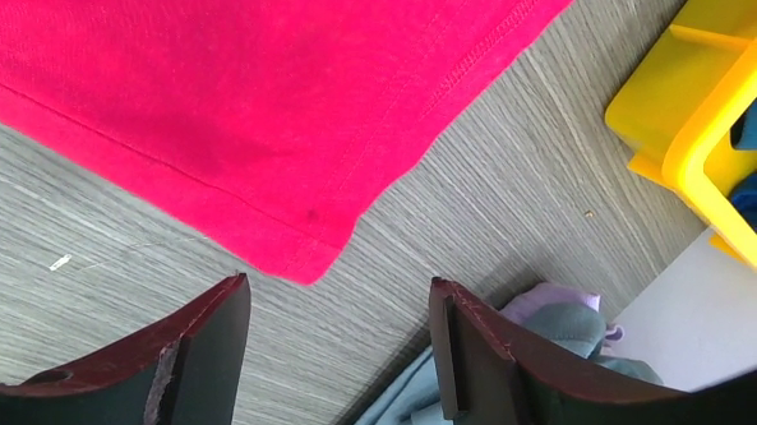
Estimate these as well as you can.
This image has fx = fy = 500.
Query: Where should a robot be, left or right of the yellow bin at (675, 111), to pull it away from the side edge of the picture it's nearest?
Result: left
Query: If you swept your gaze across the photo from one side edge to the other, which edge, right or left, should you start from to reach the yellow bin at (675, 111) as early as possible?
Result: right
